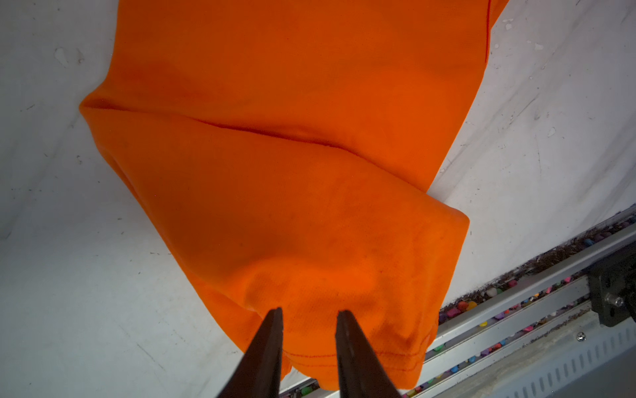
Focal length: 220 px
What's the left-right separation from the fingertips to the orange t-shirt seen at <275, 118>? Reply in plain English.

About 0.03 meters to the left.

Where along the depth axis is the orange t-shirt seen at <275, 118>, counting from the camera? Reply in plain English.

Maybe 0.16 meters.

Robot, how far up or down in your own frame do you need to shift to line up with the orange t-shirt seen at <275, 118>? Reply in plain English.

Roughly 0.06 meters up.

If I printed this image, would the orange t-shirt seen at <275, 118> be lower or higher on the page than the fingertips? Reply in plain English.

The orange t-shirt seen at <275, 118> is higher in the image.

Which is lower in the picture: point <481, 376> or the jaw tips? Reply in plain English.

Point <481, 376> is lower in the picture.

